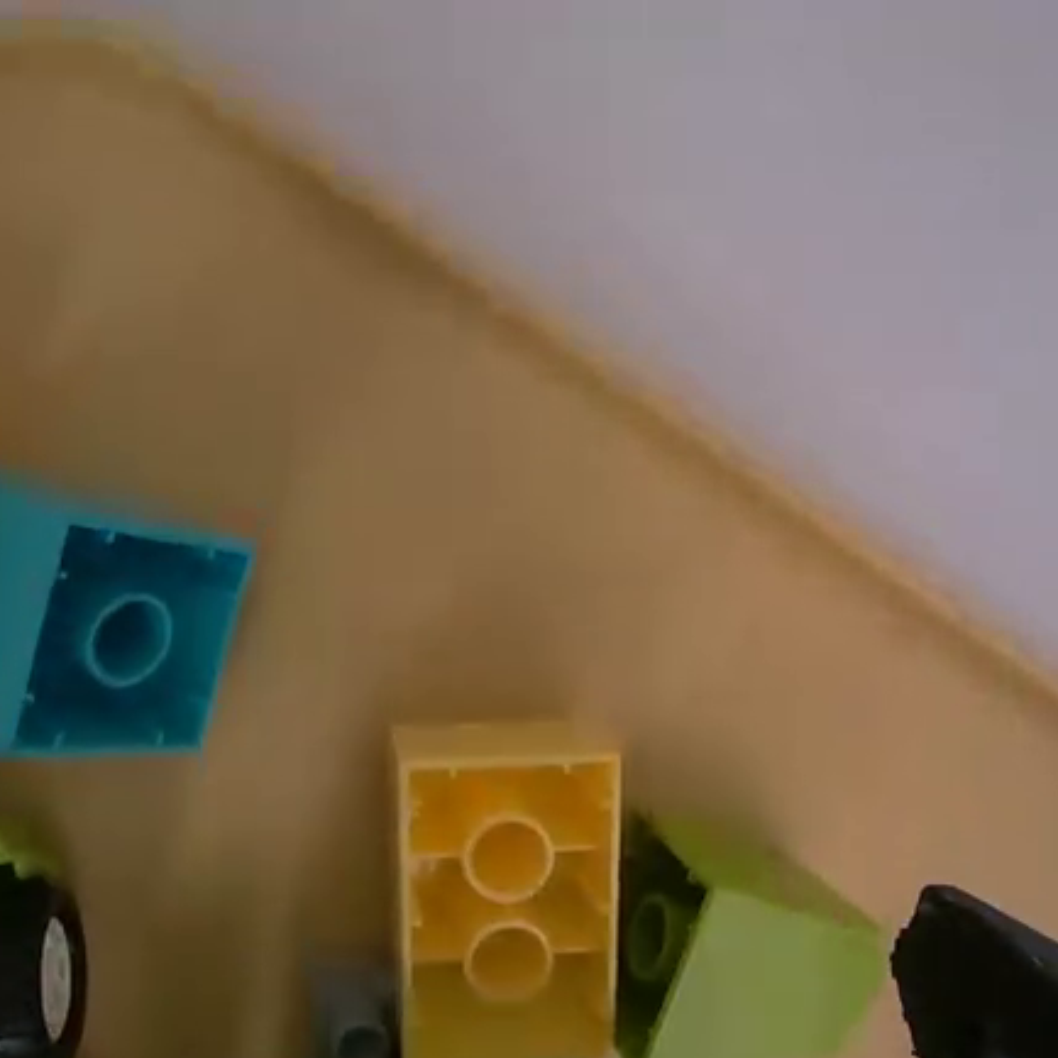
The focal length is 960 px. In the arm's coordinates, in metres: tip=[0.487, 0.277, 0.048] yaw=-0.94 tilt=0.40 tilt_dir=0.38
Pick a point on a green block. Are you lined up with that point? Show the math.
Green block: pixel (770, 976)
Going straight down, the gripper lands at: (406, 813)
Offset right in the picture ~ 0.052 m
Offset up in the picture ~ -0.024 m
Picture right, in the arm's axes = (cos(yaw), sin(yaw)) = (cos(-0.94), sin(-0.94)) = (0.590, -0.808)
Picture up, in the arm's axes = (-sin(yaw), cos(yaw)) = (0.808, 0.590)
Move = offset right * picture right + offset up * picture up = 0.052 * (0.590, -0.808) + (-0.024) * (0.808, 0.590) = (0.011, -0.056) m
New position = tip + move = (0.487, 0.277) + (0.011, -0.056) = (0.498, 0.221) m
Length of the move = sqrt(0.011**2 + (-0.056)**2) = 0.057 m
Lined up (within 0.02 m)? 0.057 >= 0.02, so no
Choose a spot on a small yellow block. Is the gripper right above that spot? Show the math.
Small yellow block: pixel (511, 819)
Going straight down, the gripper lands at: (406, 813)
Offset right in the picture ~ 0.015 m
Offset up in the picture ~ -0.001 m
Picture right, in the arm's axes = (cos(yaw), sin(yaw)) = (cos(-0.94), sin(-0.94)) = (0.590, -0.808)
Picture up, in the arm's axes = (-sin(yaw), cos(yaw)) = (0.808, 0.590)
Move = offset right * picture right + offset up * picture up = 0.015 * (0.590, -0.808) + (-0.001) * (0.808, 0.590) = (0.008, -0.013) m
New position = tip + move = (0.487, 0.277) + (0.008, -0.013) = (0.495, 0.264) m
Length of the move = sqrt(0.008**2 + (-0.013)**2) = 0.015 m
Lined up (within 0.02 m)? 0.015 < 0.02, so yes
